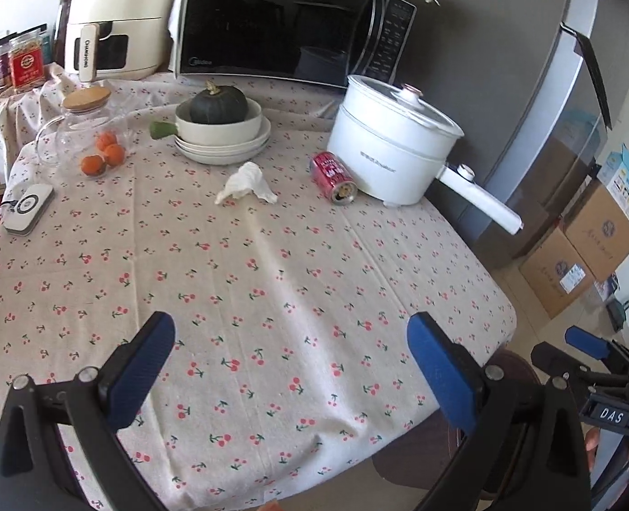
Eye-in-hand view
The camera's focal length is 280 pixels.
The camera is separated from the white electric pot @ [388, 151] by 0.404 m.
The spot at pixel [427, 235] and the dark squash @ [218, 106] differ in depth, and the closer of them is the dark squash @ [218, 106].
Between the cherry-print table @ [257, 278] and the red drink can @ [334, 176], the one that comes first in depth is the cherry-print table.
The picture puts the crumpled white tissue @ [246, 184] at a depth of 0.342 m.
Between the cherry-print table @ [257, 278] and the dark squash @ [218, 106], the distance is 0.275 m.
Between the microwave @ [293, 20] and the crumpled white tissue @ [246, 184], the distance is 0.327 m.
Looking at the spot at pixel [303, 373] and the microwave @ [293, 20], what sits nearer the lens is the spot at pixel [303, 373].
